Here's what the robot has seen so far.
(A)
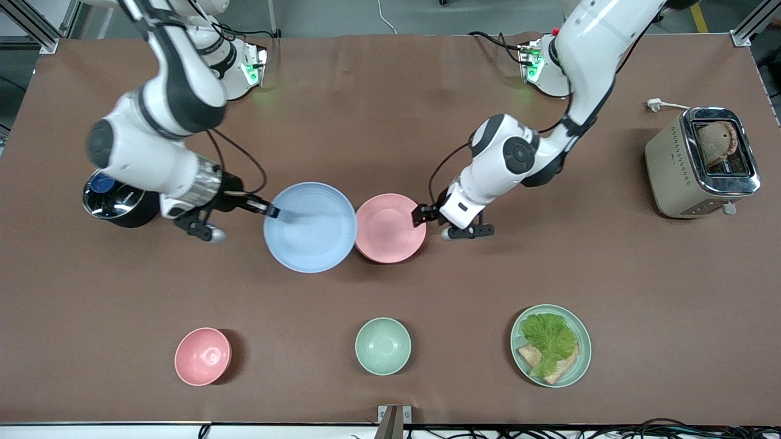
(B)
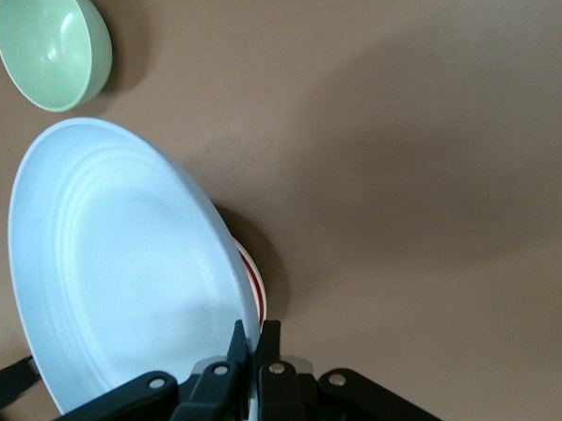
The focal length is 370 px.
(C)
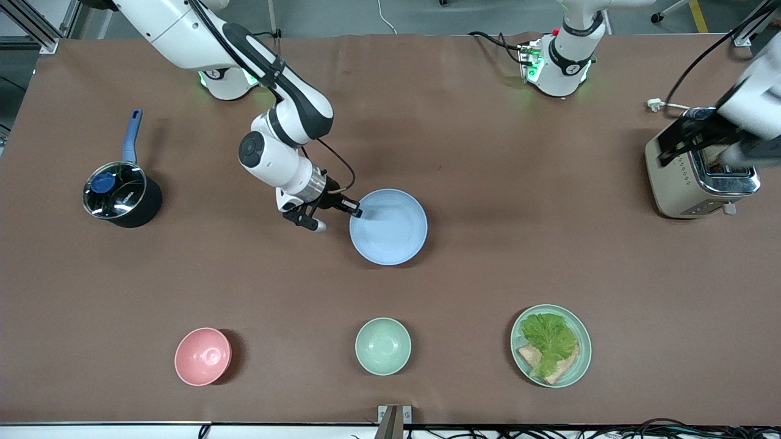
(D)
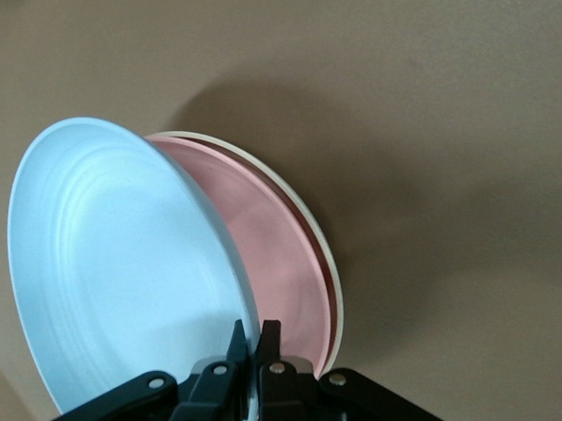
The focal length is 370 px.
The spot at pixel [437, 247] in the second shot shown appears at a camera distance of 33 cm.
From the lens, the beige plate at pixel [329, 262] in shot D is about 19 cm away.
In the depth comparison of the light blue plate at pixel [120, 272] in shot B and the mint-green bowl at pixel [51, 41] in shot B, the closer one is the light blue plate.
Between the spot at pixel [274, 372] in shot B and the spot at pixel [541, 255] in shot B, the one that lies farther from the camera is the spot at pixel [541, 255] in shot B.
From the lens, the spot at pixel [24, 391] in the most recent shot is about 47 cm away.
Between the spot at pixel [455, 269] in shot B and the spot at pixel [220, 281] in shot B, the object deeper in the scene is the spot at pixel [455, 269] in shot B.
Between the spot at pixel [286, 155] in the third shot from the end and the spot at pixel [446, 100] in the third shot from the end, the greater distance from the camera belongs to the spot at pixel [286, 155] in the third shot from the end.
